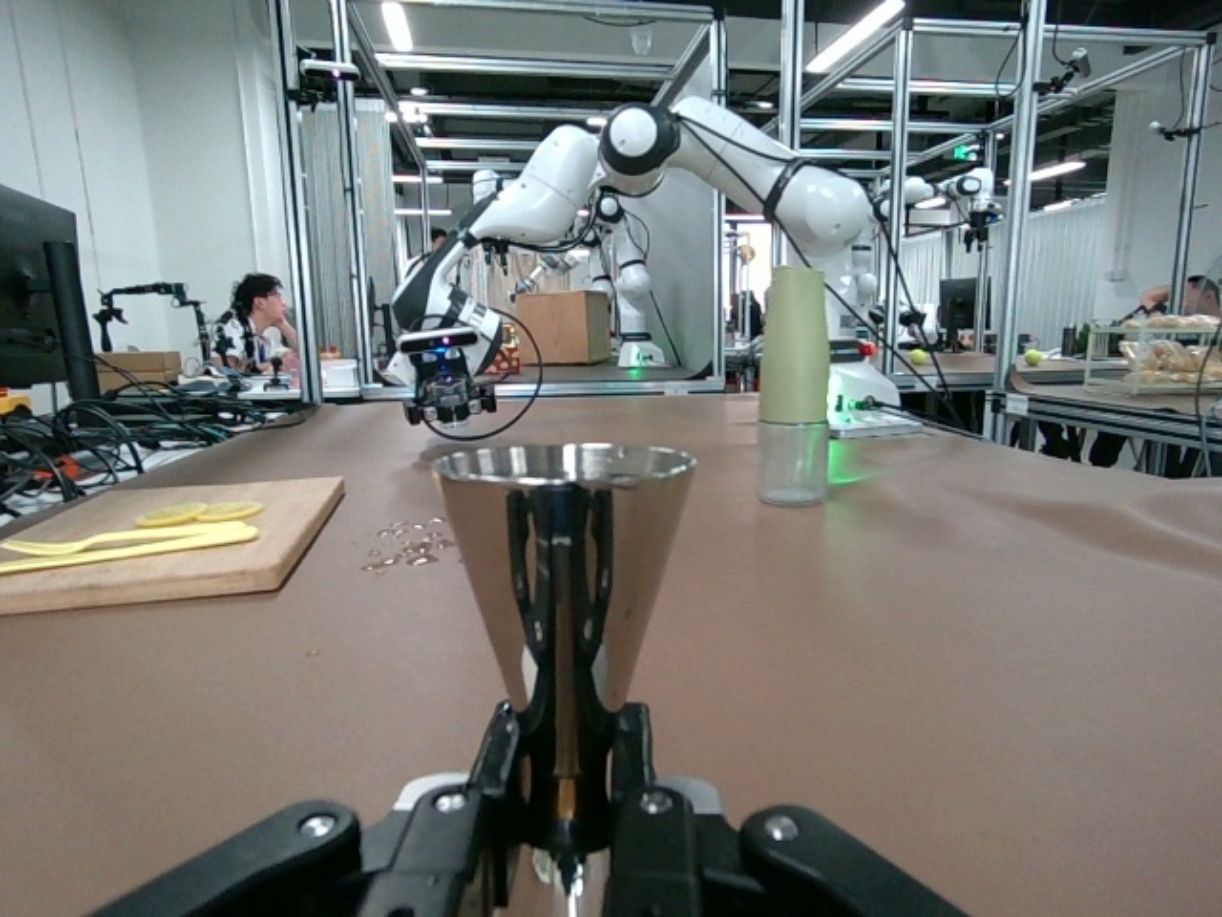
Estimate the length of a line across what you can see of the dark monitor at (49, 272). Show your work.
Actual span ≈ 30.5 cm
Opposite edges: (49, 205), (49, 381)
Span in pixels = 381 − 205 = 176 px
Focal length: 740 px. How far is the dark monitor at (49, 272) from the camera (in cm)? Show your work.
Depth = focal length × actual span / span in pixels = 740 × 30.5 / 176 = 128.2 cm
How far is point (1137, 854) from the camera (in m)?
0.25
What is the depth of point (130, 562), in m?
0.53
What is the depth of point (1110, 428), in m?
1.65
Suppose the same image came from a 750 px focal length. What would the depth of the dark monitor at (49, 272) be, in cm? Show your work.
Depth = focal length × actual span / span in pixels = 750 × 30.5 / 176 = 130.0 cm
